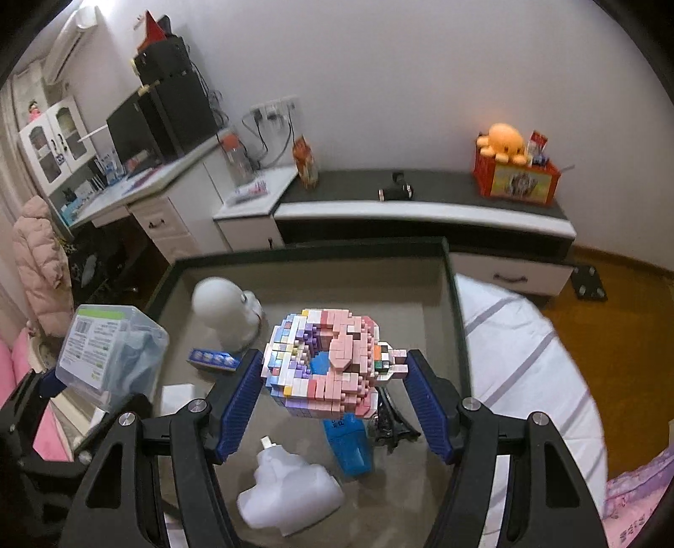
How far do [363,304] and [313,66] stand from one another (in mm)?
1044

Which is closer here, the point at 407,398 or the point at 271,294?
the point at 407,398

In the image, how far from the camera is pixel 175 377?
21.9 cm

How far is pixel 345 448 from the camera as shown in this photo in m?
0.143

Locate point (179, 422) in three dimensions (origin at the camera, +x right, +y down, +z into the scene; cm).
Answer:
(-4.8, 4.2, 6.3)

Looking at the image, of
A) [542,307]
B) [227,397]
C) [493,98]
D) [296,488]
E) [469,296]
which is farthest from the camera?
[542,307]

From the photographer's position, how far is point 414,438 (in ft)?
0.496

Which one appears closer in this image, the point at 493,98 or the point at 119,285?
the point at 493,98

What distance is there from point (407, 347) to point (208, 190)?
1085 millimetres

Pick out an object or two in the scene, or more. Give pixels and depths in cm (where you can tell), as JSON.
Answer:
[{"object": "white bulb", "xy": [226, 314], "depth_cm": 19.7}, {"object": "orange box", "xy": [518, 181], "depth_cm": 70.5}, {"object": "blue bottle", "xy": [350, 447], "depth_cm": 14.3}, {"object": "low cabinet", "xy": [421, 211], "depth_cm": 80.3}, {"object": "dark-rimmed tray", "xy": [453, 305], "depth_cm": 16.8}, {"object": "pastel brick model", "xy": [324, 358]}]

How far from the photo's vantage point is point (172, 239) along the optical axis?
37.70 inches

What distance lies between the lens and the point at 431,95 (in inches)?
29.19

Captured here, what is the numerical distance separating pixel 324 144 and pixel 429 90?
1.712ft

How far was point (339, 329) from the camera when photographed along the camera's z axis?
11.4cm

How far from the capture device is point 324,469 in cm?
11.8

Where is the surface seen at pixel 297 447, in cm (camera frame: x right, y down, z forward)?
(-2.5, 11.5, 16.3)

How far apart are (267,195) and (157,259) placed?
53.92 inches

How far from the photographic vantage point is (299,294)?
0.251m
